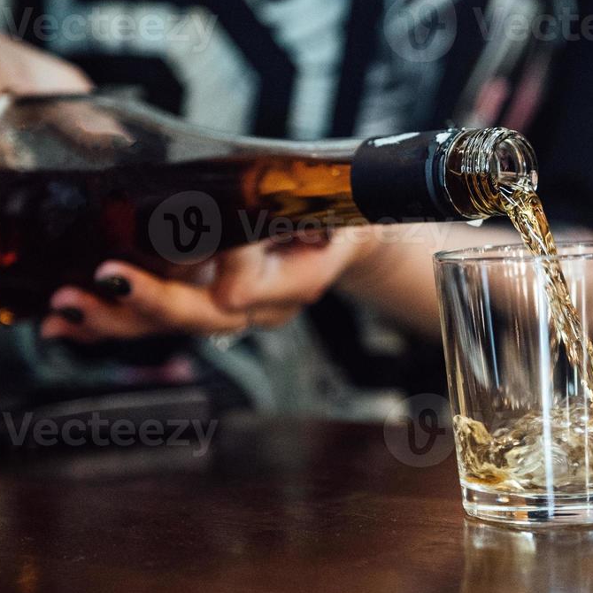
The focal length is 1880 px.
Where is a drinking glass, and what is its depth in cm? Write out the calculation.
Location: (552, 387)
Endpoints: (563, 247), (566, 522)
Size in the image = sqrt((566 - 563)^2 + (522 - 247)^2) = 275 px
Actual size: about 8.8 cm
Depth = focal length * actual size / size in the image = 1880 * 8.8 / 275 = 60.2 cm
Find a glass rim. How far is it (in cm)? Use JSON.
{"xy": [561, 250], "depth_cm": 62.4}
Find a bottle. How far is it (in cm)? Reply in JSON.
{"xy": [187, 194], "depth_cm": 75.8}
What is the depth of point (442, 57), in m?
1.018
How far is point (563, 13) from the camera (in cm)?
107.4
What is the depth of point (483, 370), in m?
0.608
